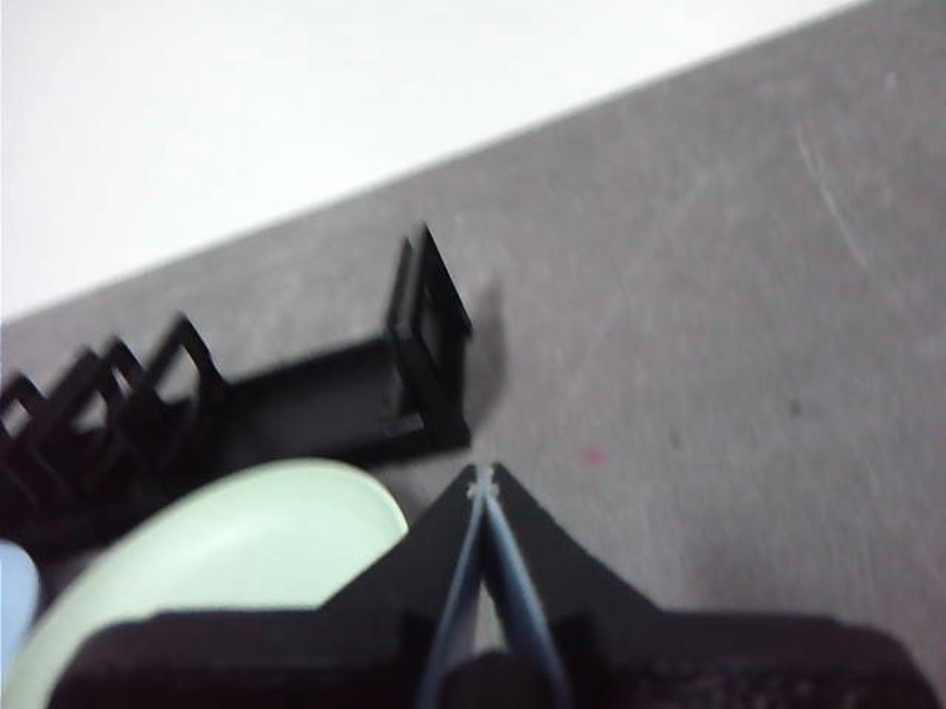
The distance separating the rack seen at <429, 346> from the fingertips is 8.4 inches.
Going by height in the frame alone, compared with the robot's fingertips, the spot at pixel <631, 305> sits higher.
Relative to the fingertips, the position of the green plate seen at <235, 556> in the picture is lower.
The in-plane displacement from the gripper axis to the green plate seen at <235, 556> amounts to 5.1 inches left and 6.0 inches down.
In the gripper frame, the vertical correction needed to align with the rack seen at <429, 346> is 1.9 inches down.
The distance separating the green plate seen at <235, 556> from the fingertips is 10.4 inches.
